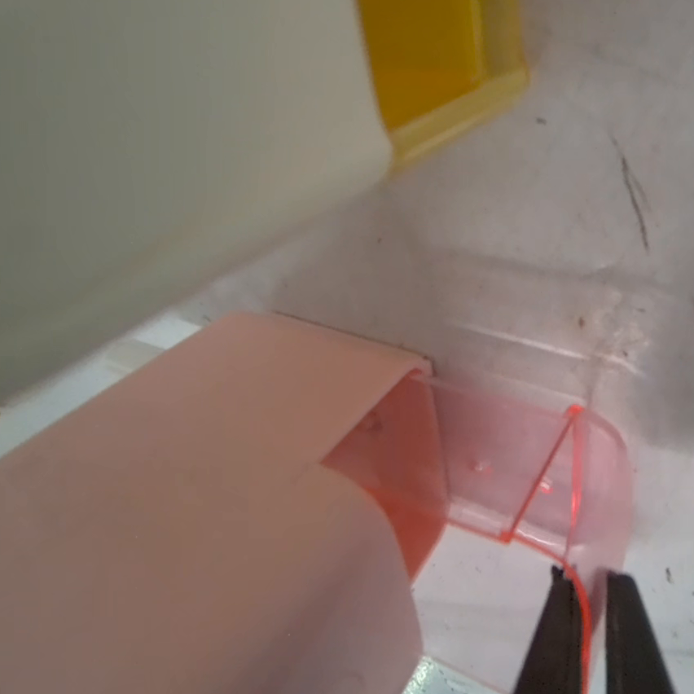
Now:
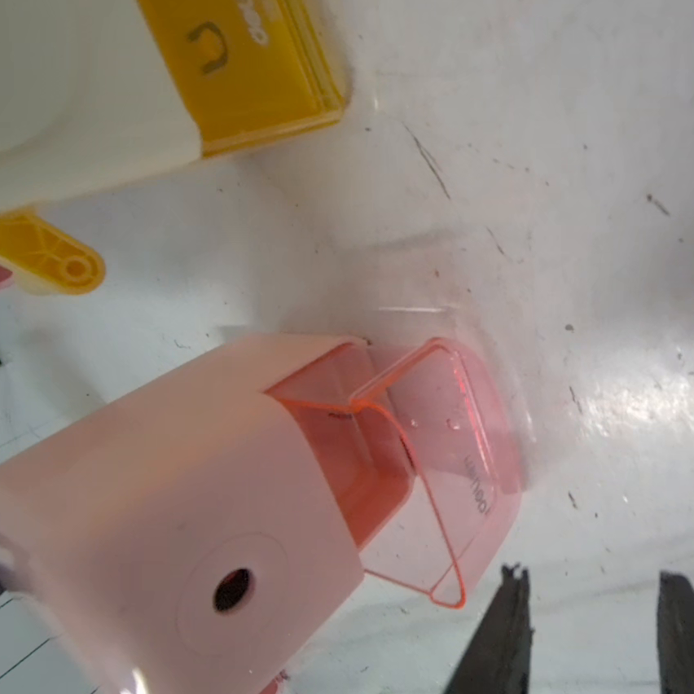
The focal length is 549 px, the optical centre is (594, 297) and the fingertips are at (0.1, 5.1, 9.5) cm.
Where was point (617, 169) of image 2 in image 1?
out of view
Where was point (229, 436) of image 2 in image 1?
[307, 552]
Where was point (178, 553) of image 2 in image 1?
out of view
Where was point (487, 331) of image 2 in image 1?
[633, 401]
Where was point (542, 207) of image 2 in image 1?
out of view
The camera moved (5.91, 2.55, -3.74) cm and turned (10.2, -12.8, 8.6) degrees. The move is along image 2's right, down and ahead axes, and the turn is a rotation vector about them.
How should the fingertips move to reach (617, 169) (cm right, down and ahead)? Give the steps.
Match in image 1: out of view, so can't triangulate
Estimated depth ≈ 9.9 cm
Right of the camera = (x - centre x) · depth / focal length = (617 - 594) · 9.9 / 549 = 0.4 cm
Down from the camera = (y - centre y) · depth / focal length = (169 - 297) · 9.9 / 549 = -2.3 cm
From the fingertips = (right, down, depth) - fingertips = (0.4, -2.3, 9.9) - (0.1, 5.1, 9.5) = (0.3, -7.4, 0.4) cm
Would closing now pinch that exact spot? no
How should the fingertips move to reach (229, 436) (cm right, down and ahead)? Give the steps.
Match in image 1: (307, 552)
Lens distortion: small
Without the rotation = (307, 552) rotated by (-10.2, 12.8, -8.6) degrees = (475, 689)
Disparity in y = 689 - 436 = 253 px
Pixels from centre = 689 - 297 = 392 px
Depth = (focal length · move down - pixels from centre · move ahead) / disparity = (549 · 2.55 - 392 · (-3.74)) / 253 = (1399.95 - (-1466.08)) / 253 = 2866.03 / 253 = 11.3 cm
Right of the camera ≈ -7.5 cm
Down from the camera ≈ 2.7 cm
From the fingertips = (right, down, depth) - fingertips = (-7.5, 2.7, 11.3) - (0.1, 5.1, 9.5) = (-7.6, -2.4, 1.8) cm
Would closing now pinch that exact spot? no
